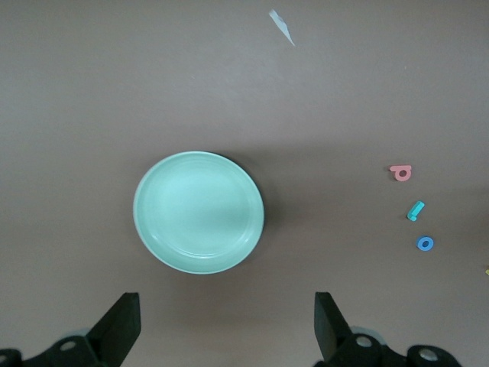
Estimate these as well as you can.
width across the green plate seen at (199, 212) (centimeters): 20
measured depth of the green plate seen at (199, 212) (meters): 0.47
